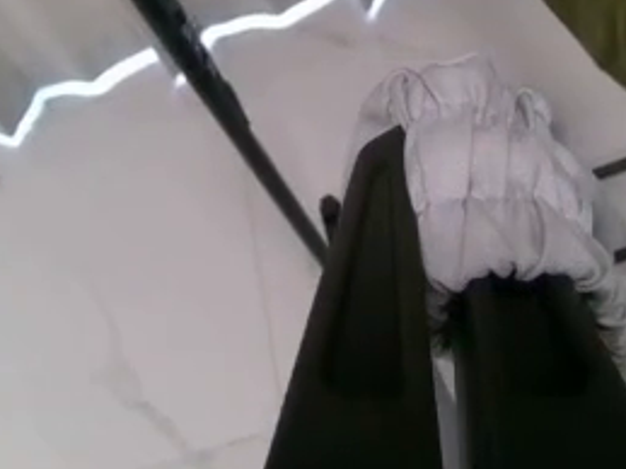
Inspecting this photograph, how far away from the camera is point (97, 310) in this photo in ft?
4.524

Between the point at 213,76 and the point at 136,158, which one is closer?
the point at 213,76

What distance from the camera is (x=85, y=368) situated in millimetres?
1329

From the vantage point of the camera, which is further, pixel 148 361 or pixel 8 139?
pixel 8 139

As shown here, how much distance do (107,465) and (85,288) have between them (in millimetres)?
324

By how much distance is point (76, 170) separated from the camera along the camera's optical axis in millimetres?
1554

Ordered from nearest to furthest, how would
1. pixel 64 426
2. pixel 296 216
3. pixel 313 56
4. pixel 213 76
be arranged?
pixel 213 76, pixel 296 216, pixel 64 426, pixel 313 56

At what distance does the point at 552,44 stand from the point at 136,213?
810mm

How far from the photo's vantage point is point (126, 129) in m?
1.565

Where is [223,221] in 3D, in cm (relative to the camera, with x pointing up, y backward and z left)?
(2.5, -138.8, 15.3)

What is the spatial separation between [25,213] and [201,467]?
0.657 m

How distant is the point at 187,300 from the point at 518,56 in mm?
712

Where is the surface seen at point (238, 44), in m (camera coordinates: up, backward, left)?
(0.389, -1.591, 0.151)

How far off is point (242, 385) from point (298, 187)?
35.5 cm

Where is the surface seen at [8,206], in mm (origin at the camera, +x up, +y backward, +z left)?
(57, -1565, 593)

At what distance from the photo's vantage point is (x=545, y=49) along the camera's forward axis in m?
1.345

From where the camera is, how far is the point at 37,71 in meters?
1.613

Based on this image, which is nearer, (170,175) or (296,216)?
(296,216)

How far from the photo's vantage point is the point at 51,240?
1489 millimetres

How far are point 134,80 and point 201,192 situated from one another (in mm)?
344

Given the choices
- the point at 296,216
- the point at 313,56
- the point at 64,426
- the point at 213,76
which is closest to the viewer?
the point at 213,76

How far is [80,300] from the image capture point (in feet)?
4.605

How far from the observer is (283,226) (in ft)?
4.411
